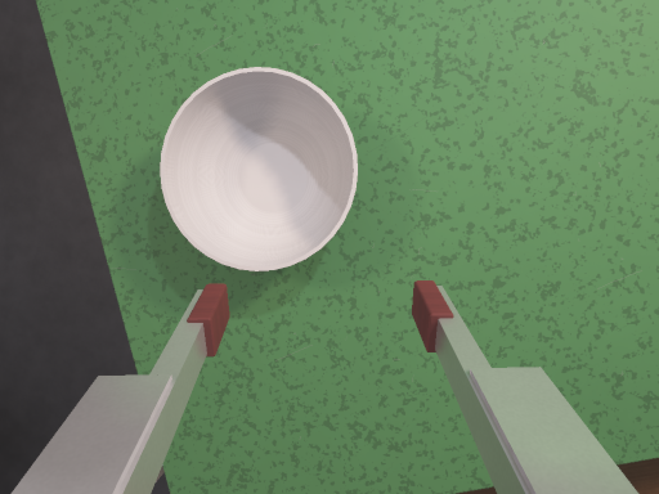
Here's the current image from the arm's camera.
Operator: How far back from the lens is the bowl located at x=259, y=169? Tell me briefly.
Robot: The estimated depth of the bowl located at x=259, y=169 from the camera is 14.1 inches.
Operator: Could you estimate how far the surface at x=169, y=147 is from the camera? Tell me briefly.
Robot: The estimated depth of the surface at x=169, y=147 from the camera is 12.5 inches.
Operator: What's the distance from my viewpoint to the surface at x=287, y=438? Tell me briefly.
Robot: Relative to the camera, the surface at x=287, y=438 sits at a depth of 14.7 inches.
